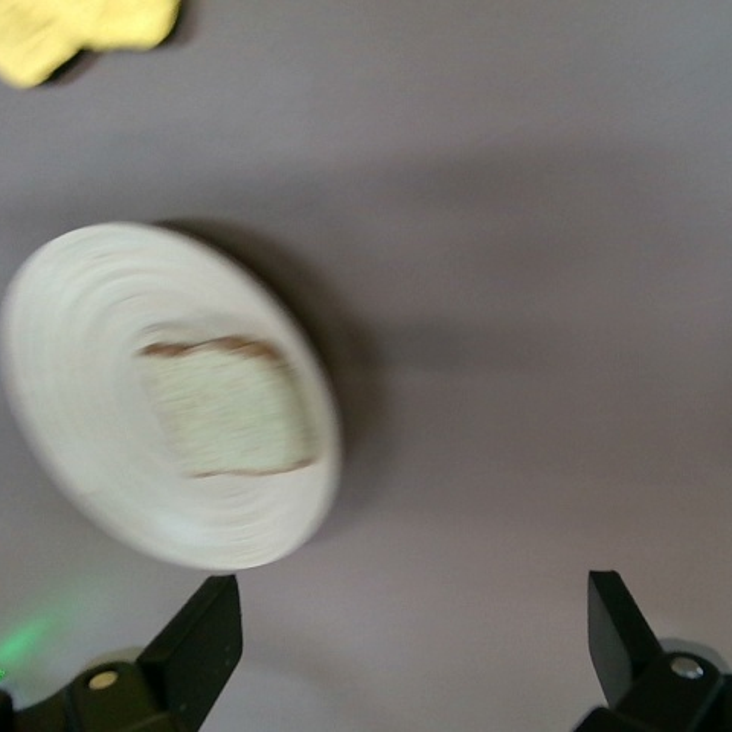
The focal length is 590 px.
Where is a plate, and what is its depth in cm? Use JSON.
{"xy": [69, 383], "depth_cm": 50.1}
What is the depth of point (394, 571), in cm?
52.5
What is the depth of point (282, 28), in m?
0.370
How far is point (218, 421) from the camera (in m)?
0.463
